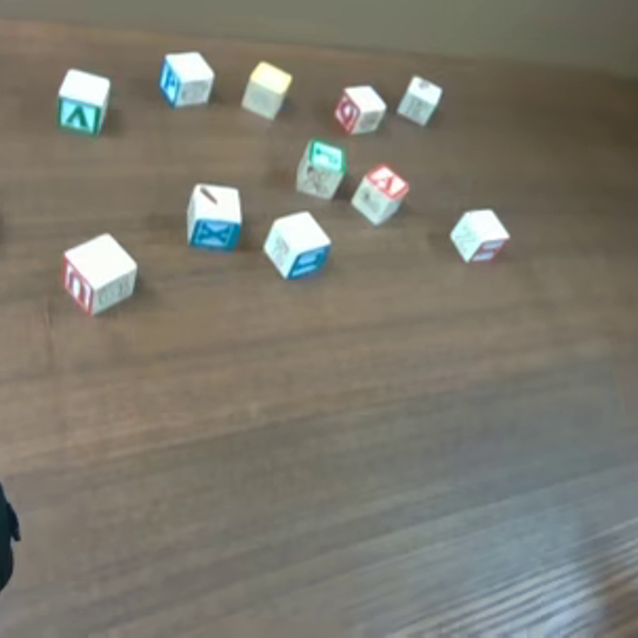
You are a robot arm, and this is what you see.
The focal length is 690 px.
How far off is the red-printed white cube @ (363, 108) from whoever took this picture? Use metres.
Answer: About 0.589 m from the camera.
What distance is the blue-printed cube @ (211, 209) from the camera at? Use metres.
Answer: Roughly 0.450 m from the viewpoint.
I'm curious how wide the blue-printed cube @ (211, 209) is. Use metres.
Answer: 0.034 m or so.
